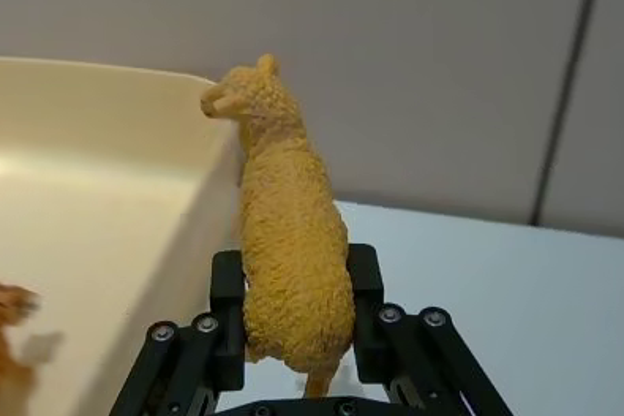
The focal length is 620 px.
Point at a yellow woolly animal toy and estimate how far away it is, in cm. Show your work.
Position in the image: (289, 217)
Opposite edges: (241, 235), (340, 216)
Size in pixels = √((340 - 241)² + (235 - 216)²) = 101 px
Actual size ≈ 2.7 cm
Distance = focal length × actual size / size in pixels = 620 × 2.7 / 101 = 16.6 cm
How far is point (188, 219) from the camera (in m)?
0.290
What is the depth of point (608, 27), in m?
0.292
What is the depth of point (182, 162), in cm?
40.9
